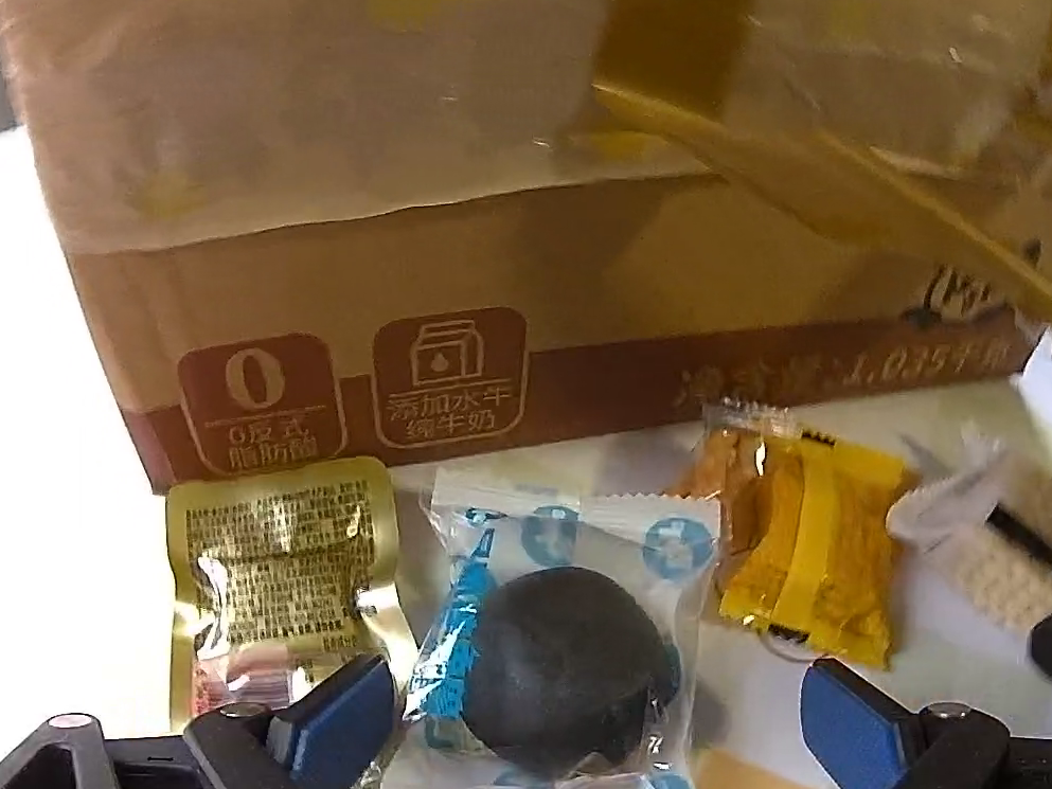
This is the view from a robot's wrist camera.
Does the black ball snack seen at <571, 666> fit in 8.8 cm of space side to side? Answer yes or no.
Yes
Camera-wise, the taped cardboard box seen at <319, 27> or the yellow packet seen at <283, 567>, which is closer?
taped cardboard box
Estimate the camera's range to the black ball snack seen at <571, 666>. [cm] Number only.
14.1
